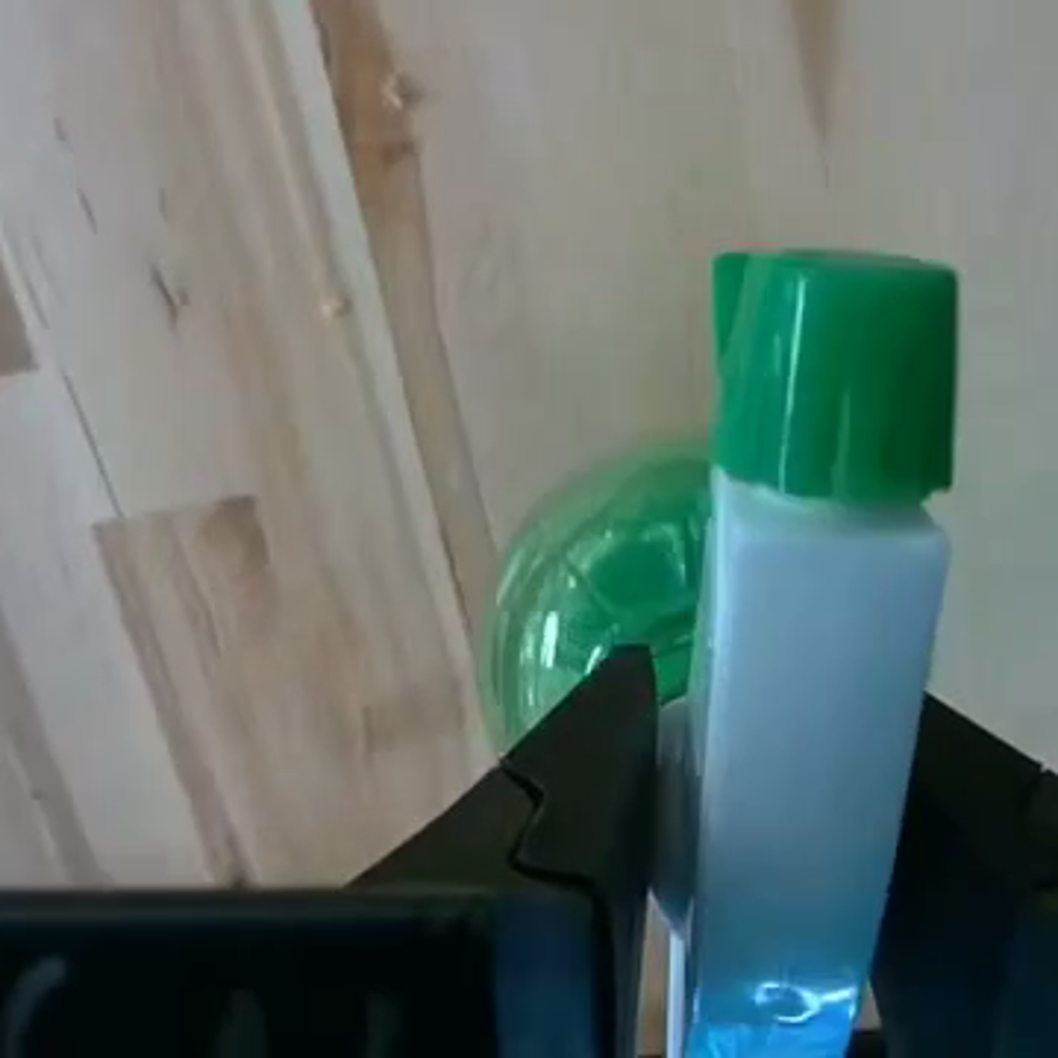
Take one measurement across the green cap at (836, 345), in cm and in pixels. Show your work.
True size: about 1.7 cm
Edges: (836, 254), (836, 501)
Size in the image = 501 - 254 = 247 px
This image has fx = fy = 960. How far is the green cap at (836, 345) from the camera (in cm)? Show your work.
Distance from the camera = focal length * true size / size in the image = 960 * 1.7 / 247 = 6.6 cm
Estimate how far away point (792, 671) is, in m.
0.068
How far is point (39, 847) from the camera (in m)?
0.263
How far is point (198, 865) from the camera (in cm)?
26.3
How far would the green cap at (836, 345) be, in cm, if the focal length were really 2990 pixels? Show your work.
Distance from the camera = focal length * true size / size in the image = 2990 * 1.7 / 247 = 20.6 cm
